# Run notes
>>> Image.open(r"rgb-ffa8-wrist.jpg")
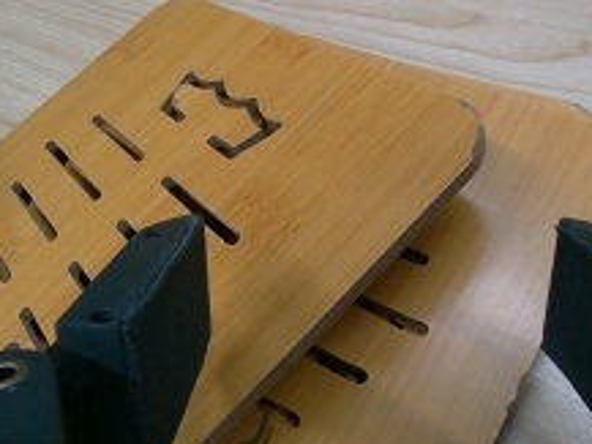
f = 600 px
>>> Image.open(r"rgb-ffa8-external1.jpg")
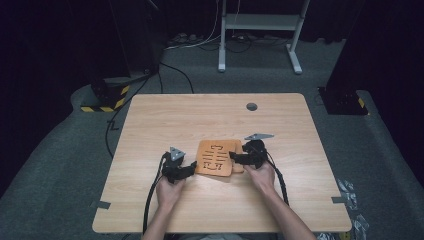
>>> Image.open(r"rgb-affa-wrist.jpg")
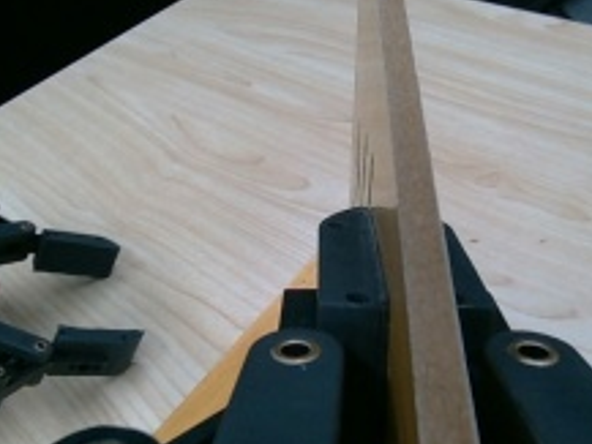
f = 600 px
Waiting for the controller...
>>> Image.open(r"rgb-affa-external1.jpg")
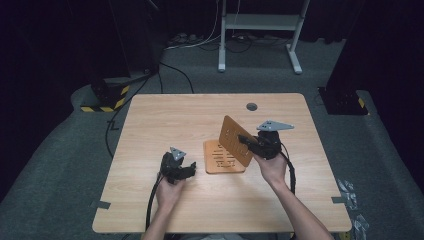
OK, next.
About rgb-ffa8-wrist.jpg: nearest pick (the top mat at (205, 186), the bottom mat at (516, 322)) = bottom mat
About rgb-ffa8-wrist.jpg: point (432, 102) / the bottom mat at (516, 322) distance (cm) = 5
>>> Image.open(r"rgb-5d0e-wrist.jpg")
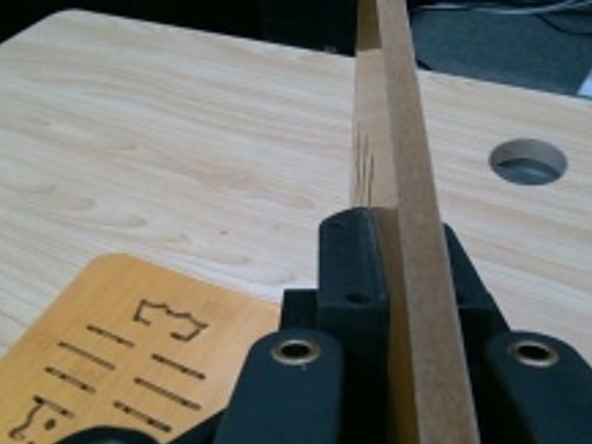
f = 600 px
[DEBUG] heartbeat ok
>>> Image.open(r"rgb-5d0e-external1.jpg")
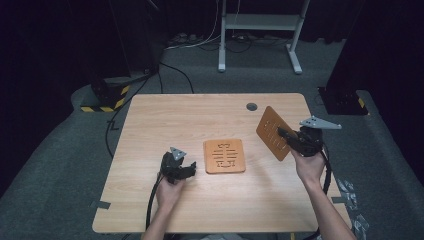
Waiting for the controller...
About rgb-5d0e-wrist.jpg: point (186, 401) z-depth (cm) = 29
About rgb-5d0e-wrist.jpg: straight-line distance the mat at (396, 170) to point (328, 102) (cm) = 40
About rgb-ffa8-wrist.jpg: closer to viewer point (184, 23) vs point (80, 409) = point (80, 409)
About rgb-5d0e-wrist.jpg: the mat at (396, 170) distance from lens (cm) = 9
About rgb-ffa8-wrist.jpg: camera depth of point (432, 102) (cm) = 13
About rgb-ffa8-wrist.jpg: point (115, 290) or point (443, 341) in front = point (115, 290)
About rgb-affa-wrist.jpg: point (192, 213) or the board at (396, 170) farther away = point (192, 213)
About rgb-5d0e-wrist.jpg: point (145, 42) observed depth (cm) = 60
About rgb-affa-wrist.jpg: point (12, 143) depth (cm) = 46
